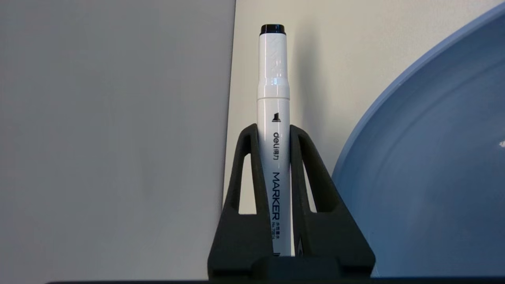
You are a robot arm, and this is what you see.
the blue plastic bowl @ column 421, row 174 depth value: 120 mm.
